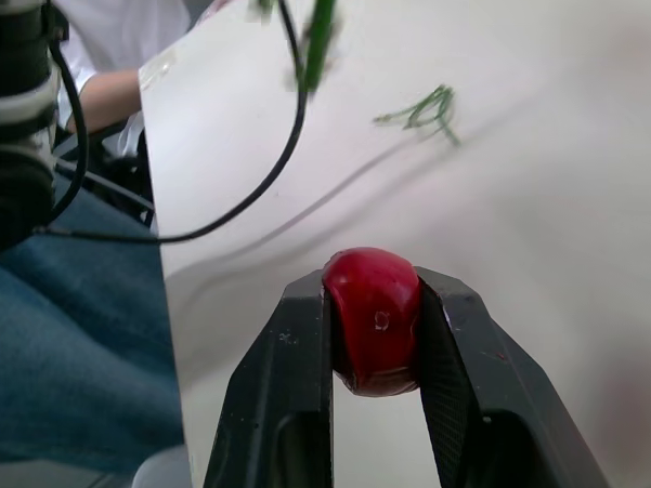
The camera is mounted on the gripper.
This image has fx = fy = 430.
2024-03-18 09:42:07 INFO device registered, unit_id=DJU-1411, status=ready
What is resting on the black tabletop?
The tabletop is white, not black; a small green stringy item rests on it.
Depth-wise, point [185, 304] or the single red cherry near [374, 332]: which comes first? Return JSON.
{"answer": "single red cherry near [374, 332]"}
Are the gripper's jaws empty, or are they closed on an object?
Closed on an object
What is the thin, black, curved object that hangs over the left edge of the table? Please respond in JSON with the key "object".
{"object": "cable"}
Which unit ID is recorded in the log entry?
DJU-1411
